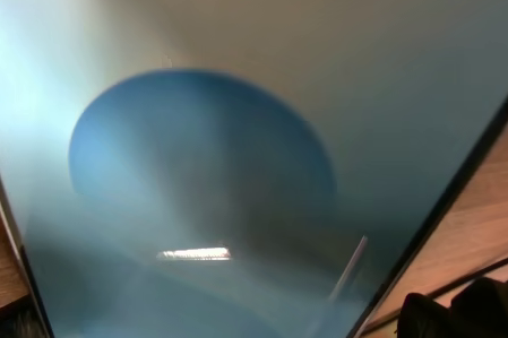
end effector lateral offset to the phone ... left by 11mm
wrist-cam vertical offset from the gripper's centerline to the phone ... up by 44mm
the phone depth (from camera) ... 72mm
